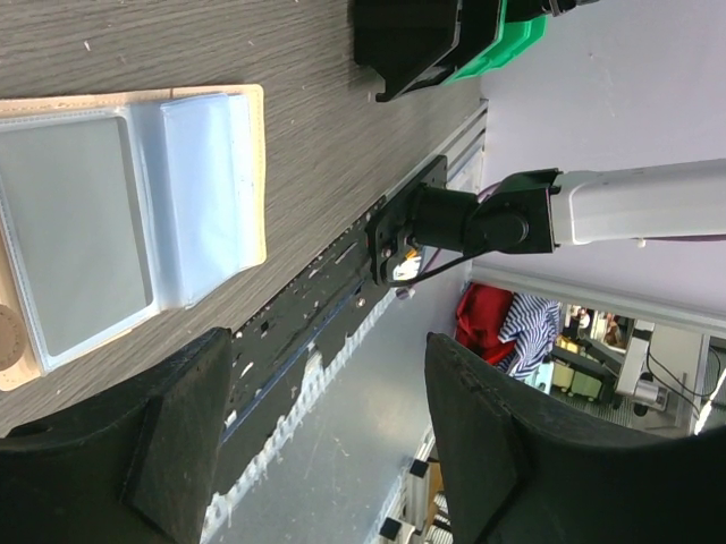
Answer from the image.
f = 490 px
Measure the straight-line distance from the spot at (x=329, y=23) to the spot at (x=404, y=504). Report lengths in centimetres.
Around 74.6 centimetres.

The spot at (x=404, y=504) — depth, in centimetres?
Around 81.6 centimetres.

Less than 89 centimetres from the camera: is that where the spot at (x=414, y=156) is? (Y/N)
Y.

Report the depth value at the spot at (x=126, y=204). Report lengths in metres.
Around 0.200 metres.

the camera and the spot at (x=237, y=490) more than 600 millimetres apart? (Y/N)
N.

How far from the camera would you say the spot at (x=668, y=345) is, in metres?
Around 0.897 metres.

